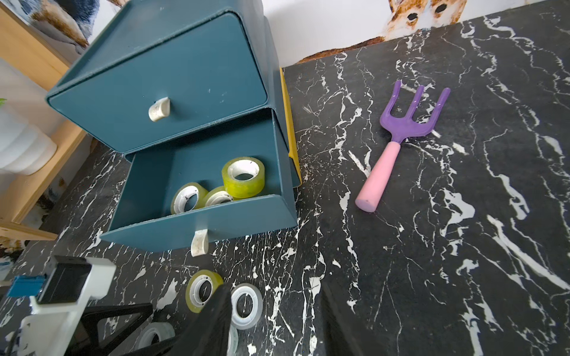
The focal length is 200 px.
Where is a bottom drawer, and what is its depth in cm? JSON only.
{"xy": [187, 160], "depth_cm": 30.4}
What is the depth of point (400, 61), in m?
0.376
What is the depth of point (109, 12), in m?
0.475
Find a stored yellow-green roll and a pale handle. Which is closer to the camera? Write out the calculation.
Stored yellow-green roll: at (242, 189), depth ~ 21.3 cm
Pale handle: at (369, 197), depth ~ 24.7 cm
Comparison: 21.3 < 24.7
Answer: stored yellow-green roll
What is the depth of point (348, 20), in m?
0.428
